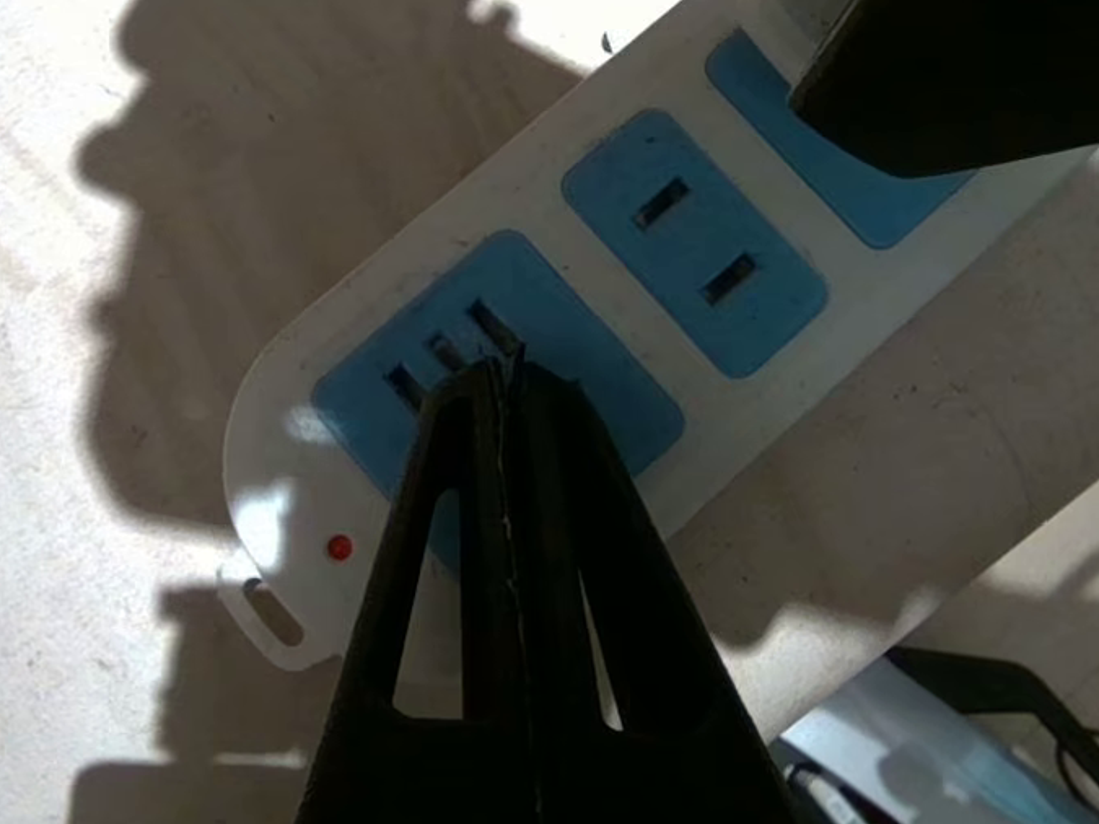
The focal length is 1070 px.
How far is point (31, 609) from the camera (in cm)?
17.1
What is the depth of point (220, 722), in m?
0.17
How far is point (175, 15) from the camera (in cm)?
17.9
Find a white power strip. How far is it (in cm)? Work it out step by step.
Position in the image: (302, 497)
Edges: (479, 168), (734, 474)
Apparent span = sqrt((734 - 479)^2 + (474 - 168)^2) = 398 px
Real span: about 5.5 cm
Distance from the camera = focal length * real span / apparent span = 1070 * 5.5 / 398 = 14.8 cm
